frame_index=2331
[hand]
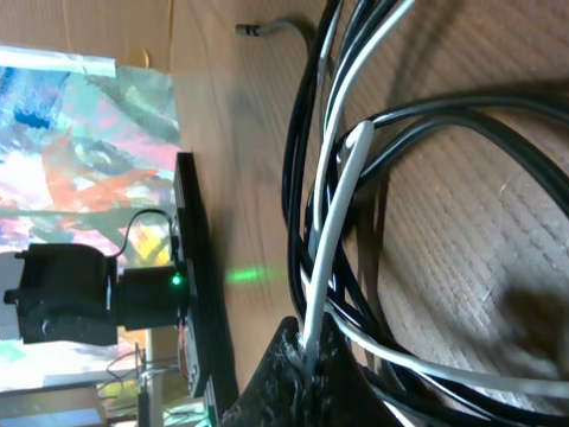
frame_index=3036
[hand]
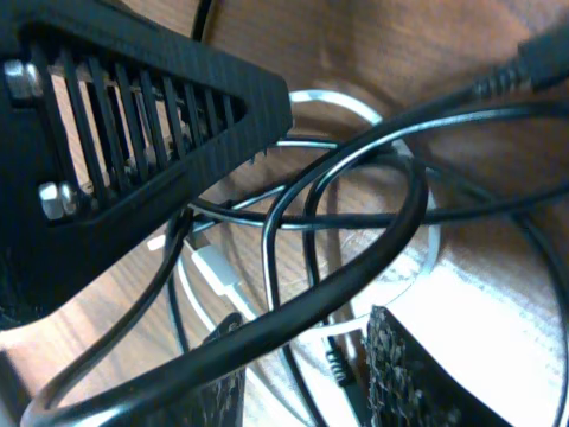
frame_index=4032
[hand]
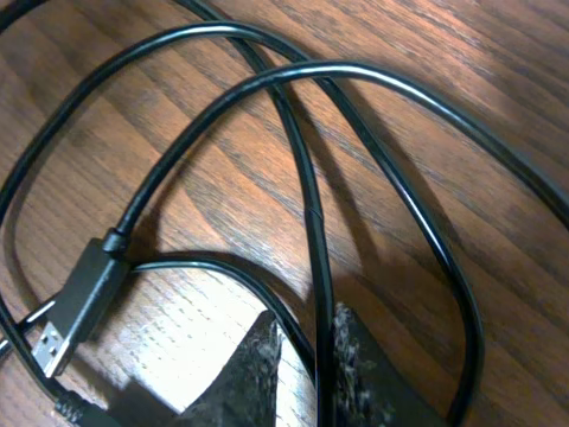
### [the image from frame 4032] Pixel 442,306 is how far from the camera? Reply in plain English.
I'd estimate 4.1 inches.

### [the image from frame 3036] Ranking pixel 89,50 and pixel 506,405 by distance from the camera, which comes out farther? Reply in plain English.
pixel 506,405

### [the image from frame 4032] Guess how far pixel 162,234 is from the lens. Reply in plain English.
The camera is 4.9 inches from pixel 162,234.

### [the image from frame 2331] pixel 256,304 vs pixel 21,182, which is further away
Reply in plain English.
Pixel 21,182 is further.

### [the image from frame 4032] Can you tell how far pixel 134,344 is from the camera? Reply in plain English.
Depth: 4.8 inches.

